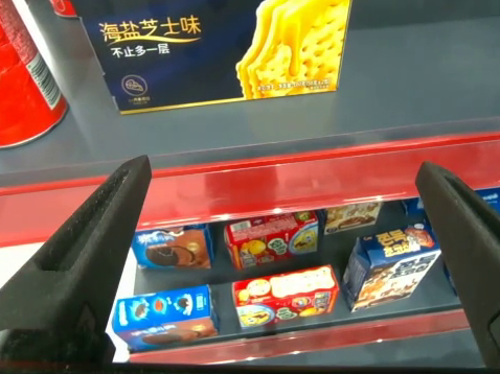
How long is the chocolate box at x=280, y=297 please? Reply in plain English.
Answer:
Maybe 142 millimeters.
